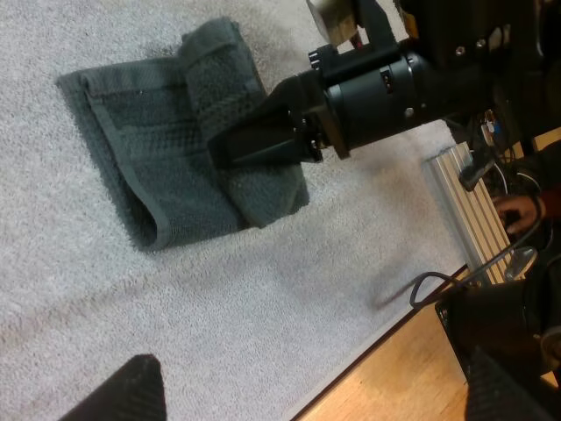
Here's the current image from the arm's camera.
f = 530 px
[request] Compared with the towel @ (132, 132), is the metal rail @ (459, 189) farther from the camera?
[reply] Yes
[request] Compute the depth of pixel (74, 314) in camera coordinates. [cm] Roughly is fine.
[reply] 31 cm
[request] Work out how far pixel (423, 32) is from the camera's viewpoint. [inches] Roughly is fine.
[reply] 11 in
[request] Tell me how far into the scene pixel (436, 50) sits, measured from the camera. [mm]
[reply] 288 mm
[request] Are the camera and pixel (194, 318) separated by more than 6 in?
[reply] Yes
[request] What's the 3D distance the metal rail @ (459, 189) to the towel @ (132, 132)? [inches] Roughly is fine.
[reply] 14 in
